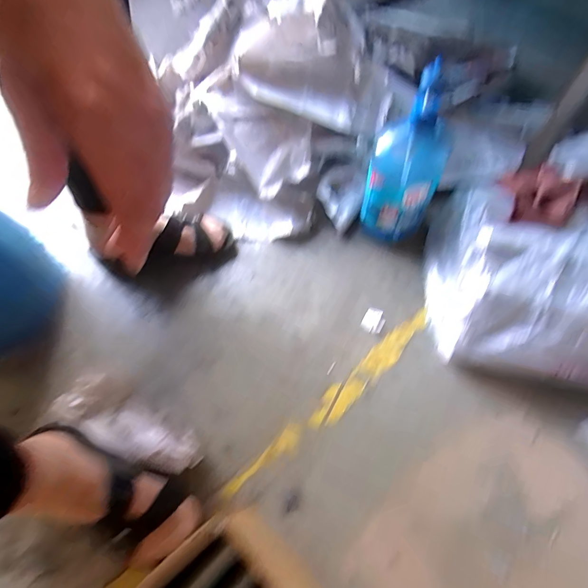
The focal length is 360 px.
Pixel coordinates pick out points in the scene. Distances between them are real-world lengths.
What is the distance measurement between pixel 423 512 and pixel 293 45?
761 millimetres

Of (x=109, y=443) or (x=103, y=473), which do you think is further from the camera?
(x=109, y=443)

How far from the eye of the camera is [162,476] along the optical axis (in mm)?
445

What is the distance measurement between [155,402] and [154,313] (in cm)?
15.7

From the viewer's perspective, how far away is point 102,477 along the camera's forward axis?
407 millimetres

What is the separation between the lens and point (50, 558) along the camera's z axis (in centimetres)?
42.6

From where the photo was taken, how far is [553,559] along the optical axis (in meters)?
0.402

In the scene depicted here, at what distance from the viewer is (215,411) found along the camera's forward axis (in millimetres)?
500

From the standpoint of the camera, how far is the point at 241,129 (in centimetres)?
63.3

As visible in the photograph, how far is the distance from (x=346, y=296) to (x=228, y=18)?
0.617m

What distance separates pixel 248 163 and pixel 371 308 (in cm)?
33.5

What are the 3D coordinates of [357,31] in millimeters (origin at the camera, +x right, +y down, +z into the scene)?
(120, -494, 671)

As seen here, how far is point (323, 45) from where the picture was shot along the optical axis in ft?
1.994

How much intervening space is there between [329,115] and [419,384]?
45.7cm

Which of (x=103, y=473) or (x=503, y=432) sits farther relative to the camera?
(x=503, y=432)

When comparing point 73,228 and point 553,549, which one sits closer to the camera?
point 553,549

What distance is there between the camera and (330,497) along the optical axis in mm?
462

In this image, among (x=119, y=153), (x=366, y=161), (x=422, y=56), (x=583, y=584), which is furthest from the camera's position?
(x=422, y=56)

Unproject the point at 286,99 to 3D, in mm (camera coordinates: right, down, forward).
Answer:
(-12, -323, 594)

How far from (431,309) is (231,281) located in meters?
0.337

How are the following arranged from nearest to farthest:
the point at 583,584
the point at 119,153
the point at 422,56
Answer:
the point at 119,153 → the point at 583,584 → the point at 422,56

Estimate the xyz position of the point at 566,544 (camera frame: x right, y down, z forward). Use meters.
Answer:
(0.309, 0.284, 0.405)

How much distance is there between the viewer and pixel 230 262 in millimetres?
622
